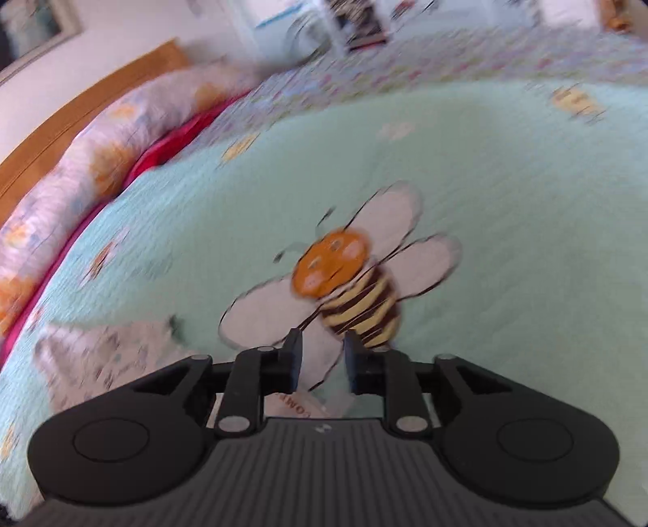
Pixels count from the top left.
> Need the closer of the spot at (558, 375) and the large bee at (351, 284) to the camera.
the spot at (558, 375)
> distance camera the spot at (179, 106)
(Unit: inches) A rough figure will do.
37 inches
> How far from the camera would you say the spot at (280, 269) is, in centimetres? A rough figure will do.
24 centimetres
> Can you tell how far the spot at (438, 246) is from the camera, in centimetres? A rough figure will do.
19 centimetres
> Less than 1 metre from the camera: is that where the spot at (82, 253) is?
yes
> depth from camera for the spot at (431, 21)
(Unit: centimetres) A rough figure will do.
132 centimetres
